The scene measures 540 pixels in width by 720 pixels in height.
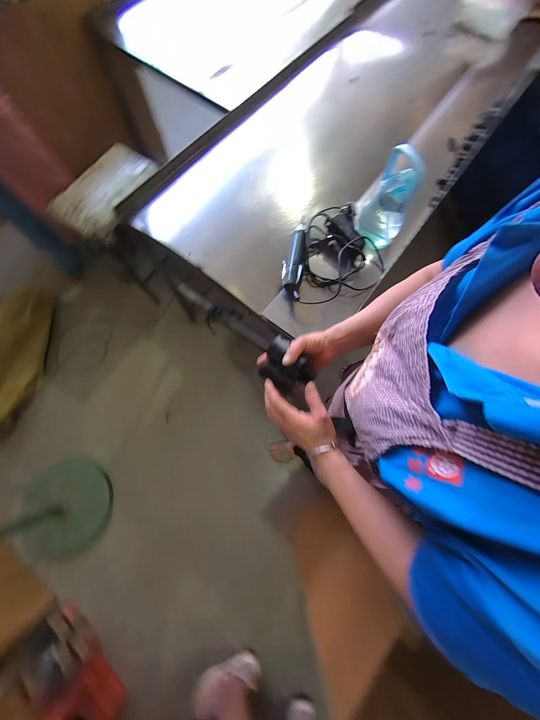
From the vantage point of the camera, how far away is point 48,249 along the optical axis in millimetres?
1180

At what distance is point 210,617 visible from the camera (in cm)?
116.1

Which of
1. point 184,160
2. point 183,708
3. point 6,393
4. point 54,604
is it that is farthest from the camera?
point 6,393

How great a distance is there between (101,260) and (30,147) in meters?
0.52

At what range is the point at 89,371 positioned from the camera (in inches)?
56.19

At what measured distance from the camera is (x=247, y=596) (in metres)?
1.23

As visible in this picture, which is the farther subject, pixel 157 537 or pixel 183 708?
pixel 157 537

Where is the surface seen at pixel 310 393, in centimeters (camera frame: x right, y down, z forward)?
(6.7, 5.6, 39.3)

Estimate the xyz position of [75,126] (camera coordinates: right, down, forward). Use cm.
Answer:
(-90.8, -109.0, 112.0)

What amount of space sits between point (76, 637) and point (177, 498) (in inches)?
25.10

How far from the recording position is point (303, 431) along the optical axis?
38.5 centimetres

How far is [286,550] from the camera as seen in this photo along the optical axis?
141.3 cm

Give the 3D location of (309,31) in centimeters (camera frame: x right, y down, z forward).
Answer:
(22.0, -183.8, 134.1)

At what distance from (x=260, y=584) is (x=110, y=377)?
1.45 meters

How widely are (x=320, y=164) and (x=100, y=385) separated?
5.395ft

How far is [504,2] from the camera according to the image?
1115 millimetres

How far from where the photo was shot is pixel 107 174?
3.203ft

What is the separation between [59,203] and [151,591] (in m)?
1.80

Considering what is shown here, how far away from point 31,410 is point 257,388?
123.6 centimetres

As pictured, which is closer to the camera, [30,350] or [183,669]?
[183,669]

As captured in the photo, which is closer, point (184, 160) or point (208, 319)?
point (184, 160)

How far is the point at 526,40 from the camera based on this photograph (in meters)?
1.11

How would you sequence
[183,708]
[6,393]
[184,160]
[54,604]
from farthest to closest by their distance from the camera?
[6,393], [54,604], [183,708], [184,160]
